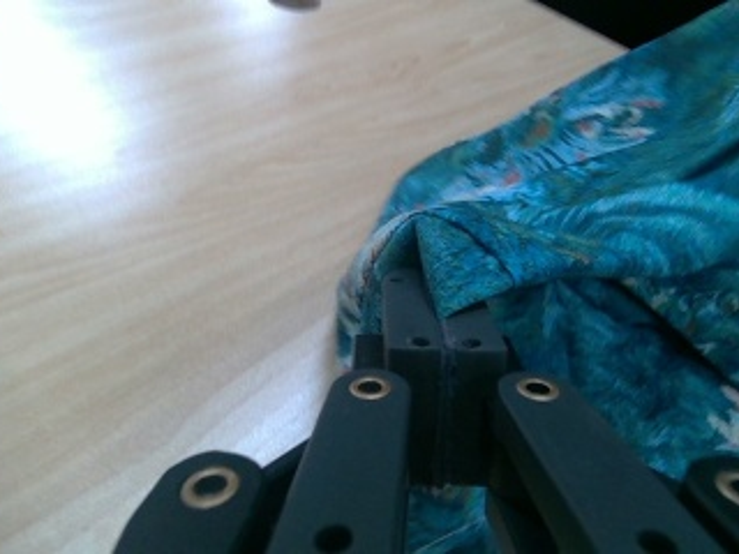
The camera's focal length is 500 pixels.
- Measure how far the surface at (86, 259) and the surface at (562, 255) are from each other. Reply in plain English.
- Best guess: 21.5 centimeters.
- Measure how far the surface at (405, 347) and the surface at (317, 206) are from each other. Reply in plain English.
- Best guess: 21.0 centimeters.
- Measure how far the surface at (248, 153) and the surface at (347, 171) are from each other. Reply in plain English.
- Best guess: 6.1 centimeters.
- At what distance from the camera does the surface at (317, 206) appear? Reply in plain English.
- Approximately 28.5 centimeters.
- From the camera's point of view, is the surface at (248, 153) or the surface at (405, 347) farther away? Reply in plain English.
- It would be the surface at (248, 153).
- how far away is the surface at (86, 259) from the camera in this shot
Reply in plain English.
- 23.7 centimeters, roughly.
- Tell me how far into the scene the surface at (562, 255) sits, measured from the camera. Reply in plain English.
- Roughly 12.0 centimeters from the viewpoint.
